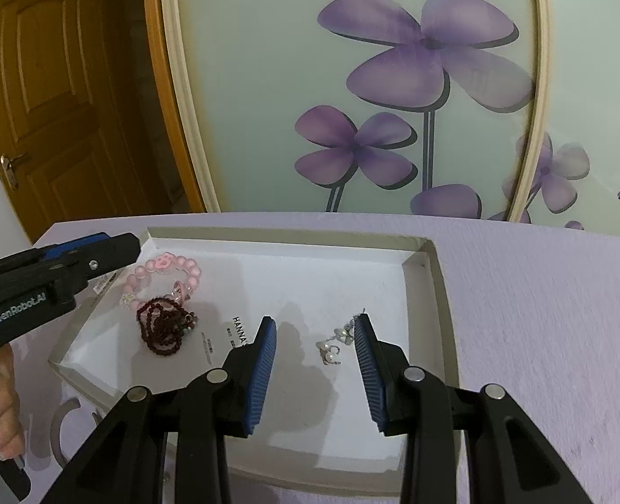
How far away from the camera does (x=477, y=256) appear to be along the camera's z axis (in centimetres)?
22.9

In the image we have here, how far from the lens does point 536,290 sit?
0.19 meters

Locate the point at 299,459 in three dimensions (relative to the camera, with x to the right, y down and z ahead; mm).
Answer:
(-7, 115, 120)

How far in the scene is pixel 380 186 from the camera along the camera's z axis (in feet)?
2.03

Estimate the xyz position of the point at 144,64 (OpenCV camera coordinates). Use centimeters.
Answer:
(-120.1, -135.1, 135.4)

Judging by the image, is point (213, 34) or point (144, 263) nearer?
point (144, 263)

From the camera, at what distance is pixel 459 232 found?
0.849 feet

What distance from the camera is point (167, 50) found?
440 millimetres

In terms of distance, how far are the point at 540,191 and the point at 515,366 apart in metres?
0.69

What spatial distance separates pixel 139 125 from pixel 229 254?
1.83 metres

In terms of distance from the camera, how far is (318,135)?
1.849 feet

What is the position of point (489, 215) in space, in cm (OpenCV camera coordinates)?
(46.8, -9.6, 60.4)

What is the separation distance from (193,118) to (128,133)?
1273 millimetres

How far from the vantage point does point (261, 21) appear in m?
0.40

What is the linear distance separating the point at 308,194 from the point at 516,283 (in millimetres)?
536

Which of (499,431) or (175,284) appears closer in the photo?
(499,431)

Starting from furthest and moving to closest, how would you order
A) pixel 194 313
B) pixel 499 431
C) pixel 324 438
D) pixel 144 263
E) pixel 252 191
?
pixel 252 191 > pixel 144 263 > pixel 194 313 > pixel 324 438 > pixel 499 431

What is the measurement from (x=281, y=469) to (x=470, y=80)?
25.89 inches

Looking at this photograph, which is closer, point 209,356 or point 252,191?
point 209,356

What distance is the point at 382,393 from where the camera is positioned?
0.07 m

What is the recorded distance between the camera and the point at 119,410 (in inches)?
2.17

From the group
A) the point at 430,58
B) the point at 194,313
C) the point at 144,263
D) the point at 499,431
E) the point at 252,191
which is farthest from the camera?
the point at 252,191

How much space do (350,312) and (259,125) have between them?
514 mm
